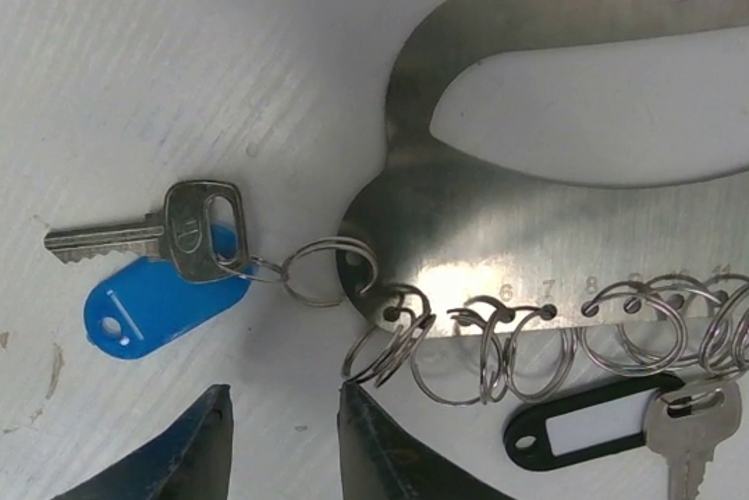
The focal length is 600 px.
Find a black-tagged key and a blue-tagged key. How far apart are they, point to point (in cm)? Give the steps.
Black-tagged key: pixel (528, 436), depth ≈ 15.9 cm
Blue-tagged key: pixel (146, 307), depth ≈ 15.5 cm
Offset across the image ≈ 10.6 cm
Depth offset = 15.9 - 15.5 = 0.4 cm
Total distance = √(offset across the image² + depth offset²) = √(10.6² + 0.4²) = 10.6 cm
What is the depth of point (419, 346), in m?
0.156
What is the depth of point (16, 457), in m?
0.179
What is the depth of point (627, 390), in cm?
15.2
